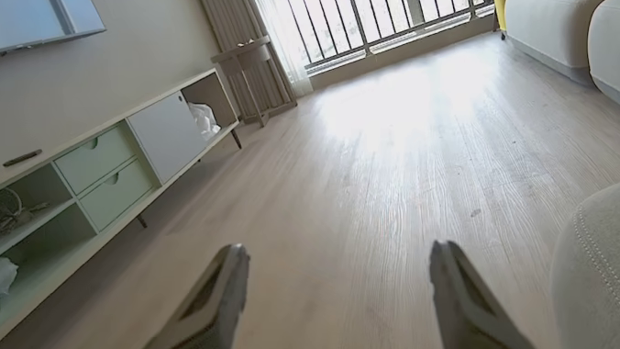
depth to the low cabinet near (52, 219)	1606 millimeters.
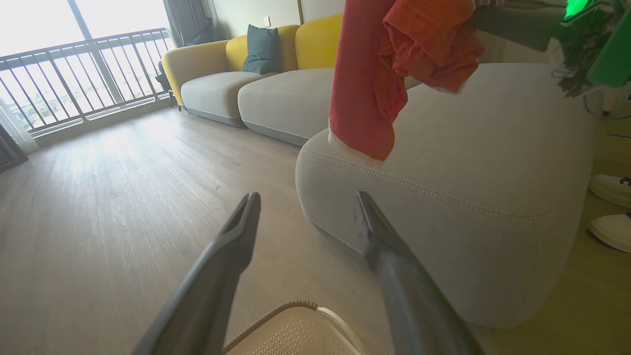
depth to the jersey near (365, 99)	232 millimeters.
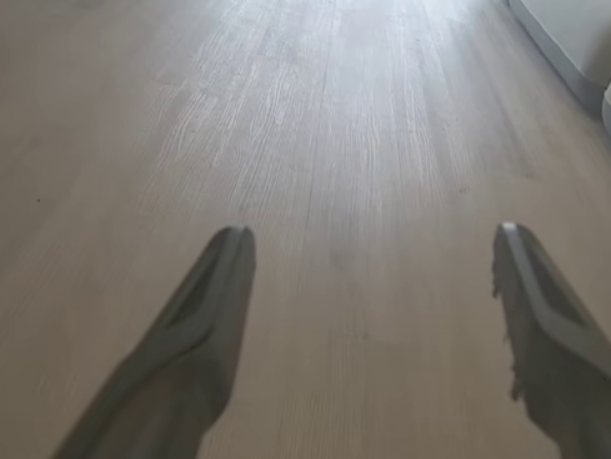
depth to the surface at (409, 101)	1537 millimeters.
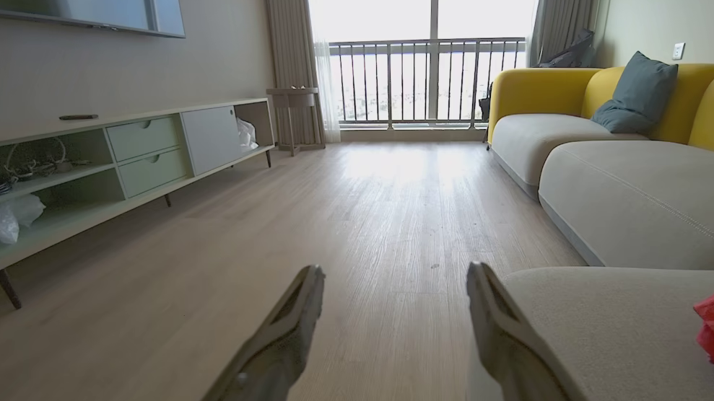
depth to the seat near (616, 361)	305 millimeters.
